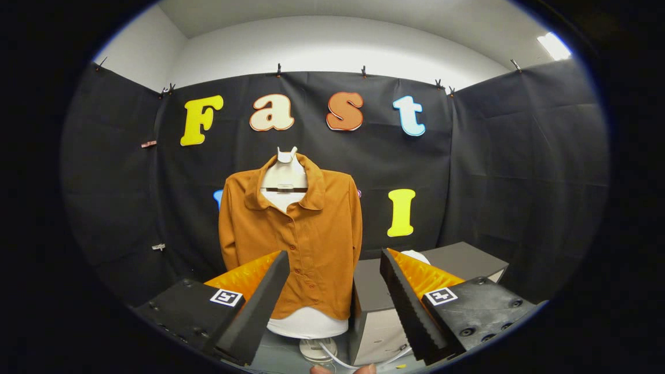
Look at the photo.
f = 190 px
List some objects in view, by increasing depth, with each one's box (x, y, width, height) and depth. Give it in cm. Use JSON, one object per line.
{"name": "orange button-up shirt", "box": [219, 153, 144, 167], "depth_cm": 52.1}
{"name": "yellow letter", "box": [180, 95, 43, 51], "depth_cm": 84.5}
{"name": "yellow letter", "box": [250, 94, 44, 37], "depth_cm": 92.4}
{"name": "black curtain", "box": [157, 72, 295, 208], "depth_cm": 100.6}
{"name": "yellow letter", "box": [388, 189, 27, 48], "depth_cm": 101.5}

